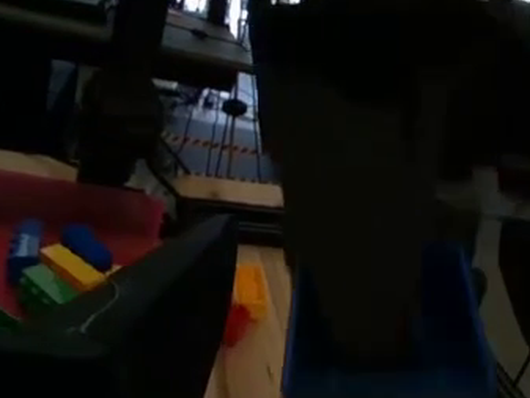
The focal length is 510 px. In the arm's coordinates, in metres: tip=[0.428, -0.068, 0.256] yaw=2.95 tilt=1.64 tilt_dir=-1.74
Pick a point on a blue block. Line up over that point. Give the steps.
Blue block: at (450, 324)
Where the gripper would land: (374, 234)
Gap right in the picture ≈ 0.014 m
Gap up in the picture ≈ -0.019 m
Picture right, in the arm's axes = (cos(yaw), sin(yaw)) = (cos(2.95), sin(2.95)) = (-0.982, 0.190)
Picture up, in the arm's axes = (-sin(yaw), cos(yaw)) = (-0.190, -0.982)
Move = gap right * picture right + gap up * picture up = 0.014 * (-0.982, 0.190) + (-0.019) * (-0.190, -0.982) = (-0.010, 0.021) m
Goal = tip + move = (0.428, -0.068) + (-0.010, 0.021) = (0.418, -0.047) m
Length of the move = sqrt((-0.010)^2 + 0.021^2) = 0.023 m
Lined up to begin with (within 0.02 m)? 0.023 >= 0.02, so no
